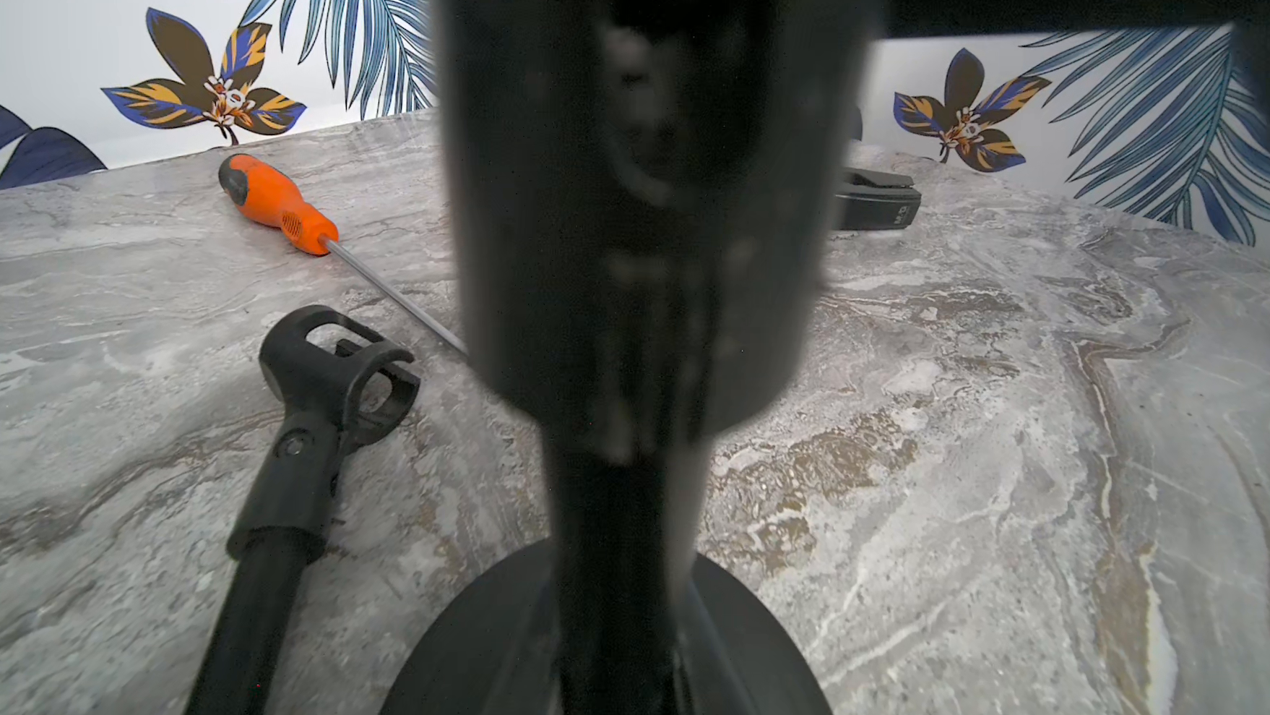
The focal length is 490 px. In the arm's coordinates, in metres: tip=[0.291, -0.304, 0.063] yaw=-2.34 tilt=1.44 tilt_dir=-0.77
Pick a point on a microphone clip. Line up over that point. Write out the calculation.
Microphone clip: pixel (334, 375)
Where the gripper would land: (606, 714)
Offset right in the picture ~ -0.096 m
Offset up in the picture ~ 0.077 m
Picture right, in the arm's axes = (cos(yaw), sin(yaw)) = (cos(-2.34), sin(-2.34)) = (-0.696, -0.718)
Picture up, in the arm's axes = (-sin(yaw), cos(yaw)) = (0.718, -0.696)
Move = offset right * picture right + offset up * picture up = -0.096 * (-0.696, -0.718) + 0.077 * (0.718, -0.696) = (0.122, 0.015) m
Goal = tip + move = (0.291, -0.304) + (0.122, 0.015) = (0.413, -0.289) m
Distance to move = sqrt(0.122**2 + 0.015**2) = 0.123 m
Lined up before the move (within 0.02 m)? 0.123 >= 0.02, so no
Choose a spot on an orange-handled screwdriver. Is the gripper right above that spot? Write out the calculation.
Orange-handled screwdriver: pixel (274, 199)
Where the gripper would land: (606, 714)
Offset right in the picture ~ -0.202 m
Offset up in the picture ~ 0.221 m
Picture right, in the arm's axes = (cos(yaw), sin(yaw)) = (cos(-2.34), sin(-2.34)) = (-0.696, -0.718)
Picture up, in the arm's axes = (-sin(yaw), cos(yaw)) = (0.718, -0.696)
Move = offset right * picture right + offset up * picture up = -0.202 * (-0.696, -0.718) + 0.221 * (0.718, -0.696) = (0.299, -0.009) m
Goal = tip + move = (0.291, -0.304) + (0.299, -0.009) = (0.590, -0.313) m
Distance to move = sqrt(0.299**2 + (-0.009)**2) = 0.299 m
Lined up (within 0.02 m)? 0.299 >= 0.02, so no
